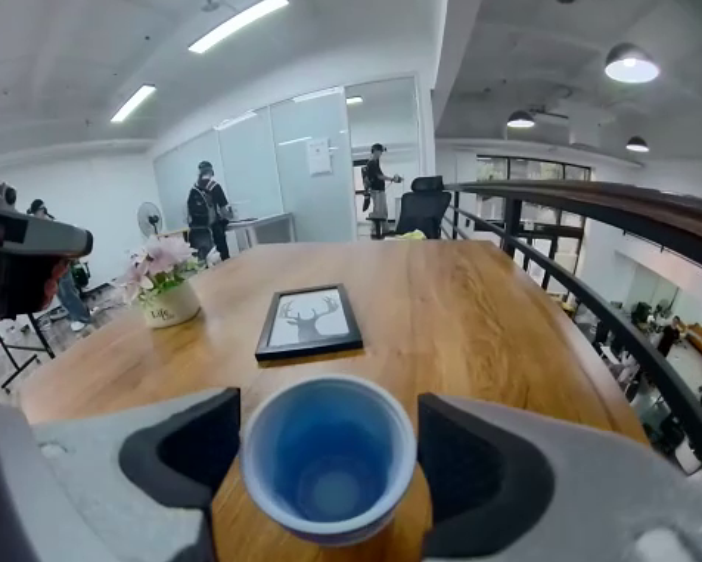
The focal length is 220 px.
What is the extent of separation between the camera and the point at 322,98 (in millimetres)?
2489

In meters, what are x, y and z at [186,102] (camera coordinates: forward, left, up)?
(2.842, 2.977, 3.415)

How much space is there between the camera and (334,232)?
10.508 ft

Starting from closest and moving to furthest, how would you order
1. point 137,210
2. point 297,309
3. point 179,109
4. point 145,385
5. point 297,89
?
1. point 145,385
2. point 297,309
3. point 297,89
4. point 179,109
5. point 137,210

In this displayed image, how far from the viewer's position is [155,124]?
3.117 m

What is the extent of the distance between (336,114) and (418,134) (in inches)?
42.56

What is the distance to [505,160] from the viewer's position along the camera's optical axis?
183.66 inches

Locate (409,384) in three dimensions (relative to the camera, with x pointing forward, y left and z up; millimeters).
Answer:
(246, -70, -120)

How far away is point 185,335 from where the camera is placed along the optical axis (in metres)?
0.352

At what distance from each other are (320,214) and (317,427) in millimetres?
3243

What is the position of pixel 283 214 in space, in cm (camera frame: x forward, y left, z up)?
(303.6, 95.2, 96.4)

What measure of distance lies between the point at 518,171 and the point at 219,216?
6.728 meters

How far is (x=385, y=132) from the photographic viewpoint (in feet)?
12.060

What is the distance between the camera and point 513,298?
392 millimetres

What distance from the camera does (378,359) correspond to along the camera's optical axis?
0.947 ft

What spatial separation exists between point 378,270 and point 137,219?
17.729 feet

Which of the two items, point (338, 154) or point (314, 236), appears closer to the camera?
point (338, 154)

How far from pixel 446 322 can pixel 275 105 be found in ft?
12.099

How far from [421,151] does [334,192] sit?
125.4 cm

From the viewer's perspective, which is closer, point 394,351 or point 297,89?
point 394,351

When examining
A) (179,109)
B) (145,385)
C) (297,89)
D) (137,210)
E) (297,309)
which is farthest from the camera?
(137,210)

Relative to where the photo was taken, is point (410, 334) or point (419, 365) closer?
point (419, 365)

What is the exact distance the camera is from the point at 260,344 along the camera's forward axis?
1.009 feet
